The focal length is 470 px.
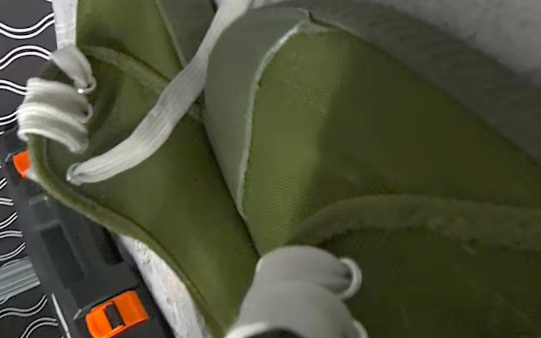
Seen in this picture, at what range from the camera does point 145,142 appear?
190 mm

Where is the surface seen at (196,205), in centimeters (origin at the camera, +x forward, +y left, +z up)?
(19.3, 2.9, -1.4)

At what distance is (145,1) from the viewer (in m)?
0.220

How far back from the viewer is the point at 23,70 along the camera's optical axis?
59.1cm

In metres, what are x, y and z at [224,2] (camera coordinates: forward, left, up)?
(0.218, 0.020, 0.070)

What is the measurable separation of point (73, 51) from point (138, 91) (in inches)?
1.22

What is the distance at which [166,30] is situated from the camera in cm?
21.5

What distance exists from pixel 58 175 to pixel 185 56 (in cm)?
6.8

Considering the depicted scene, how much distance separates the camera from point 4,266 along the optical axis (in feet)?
2.735

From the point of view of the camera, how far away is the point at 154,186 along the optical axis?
19.5 centimetres

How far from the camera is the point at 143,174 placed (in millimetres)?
195

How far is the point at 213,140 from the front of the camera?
7.63 inches

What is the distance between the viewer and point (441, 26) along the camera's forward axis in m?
0.133

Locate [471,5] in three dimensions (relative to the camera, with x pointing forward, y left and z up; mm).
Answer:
(123, -55, 41)
